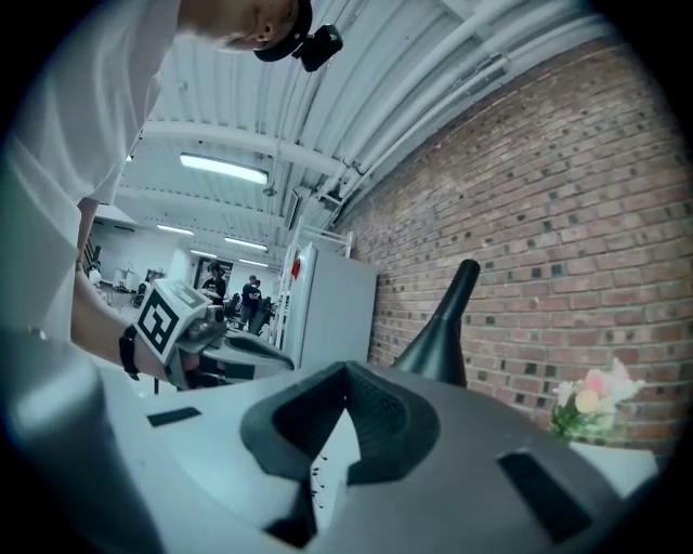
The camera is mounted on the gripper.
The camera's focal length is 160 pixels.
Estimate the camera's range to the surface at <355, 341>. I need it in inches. Roughly 42.9 in
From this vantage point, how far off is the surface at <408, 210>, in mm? Roughly 1146 mm
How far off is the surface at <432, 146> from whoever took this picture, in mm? Roughly 990 mm
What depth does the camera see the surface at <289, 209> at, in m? Roughly 2.467 m
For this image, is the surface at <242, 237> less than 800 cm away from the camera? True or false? True
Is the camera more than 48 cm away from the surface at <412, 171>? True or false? True
